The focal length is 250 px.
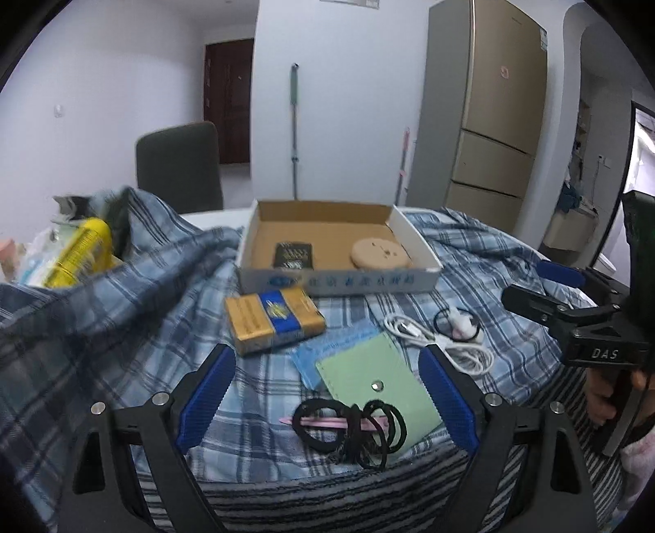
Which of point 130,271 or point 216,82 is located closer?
point 130,271

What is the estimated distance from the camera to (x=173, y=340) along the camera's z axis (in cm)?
19.0

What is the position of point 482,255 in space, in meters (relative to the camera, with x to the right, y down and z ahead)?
(0.288, -0.039, 0.402)

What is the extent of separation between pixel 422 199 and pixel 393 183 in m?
0.251

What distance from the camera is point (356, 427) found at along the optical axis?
13.4cm

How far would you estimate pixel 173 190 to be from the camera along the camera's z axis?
86.8 cm

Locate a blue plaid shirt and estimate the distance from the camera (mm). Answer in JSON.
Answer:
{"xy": [123, 295], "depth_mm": 167}

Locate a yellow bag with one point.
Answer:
(82, 250)

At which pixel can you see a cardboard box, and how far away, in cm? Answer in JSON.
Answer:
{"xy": [339, 254], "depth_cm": 35.8}

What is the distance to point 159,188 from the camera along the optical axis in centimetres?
82.1

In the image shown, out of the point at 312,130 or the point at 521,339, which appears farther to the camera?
the point at 312,130

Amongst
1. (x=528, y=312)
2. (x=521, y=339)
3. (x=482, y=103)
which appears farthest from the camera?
(x=482, y=103)

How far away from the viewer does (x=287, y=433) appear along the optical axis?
0.162 meters

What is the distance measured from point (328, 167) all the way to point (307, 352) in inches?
53.29

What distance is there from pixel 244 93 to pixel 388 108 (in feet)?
9.718

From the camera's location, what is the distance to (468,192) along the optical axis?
1.003m

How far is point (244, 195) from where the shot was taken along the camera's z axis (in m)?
2.660

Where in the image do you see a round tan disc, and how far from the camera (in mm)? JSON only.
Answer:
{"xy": [380, 254], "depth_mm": 342}

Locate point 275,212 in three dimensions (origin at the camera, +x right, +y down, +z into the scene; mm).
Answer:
(-86, -107, 406)

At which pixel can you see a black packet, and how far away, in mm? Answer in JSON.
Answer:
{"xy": [292, 254], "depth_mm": 309}

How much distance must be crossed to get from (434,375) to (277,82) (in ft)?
4.778

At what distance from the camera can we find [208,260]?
0.277 m

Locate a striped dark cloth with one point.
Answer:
[327, 496]
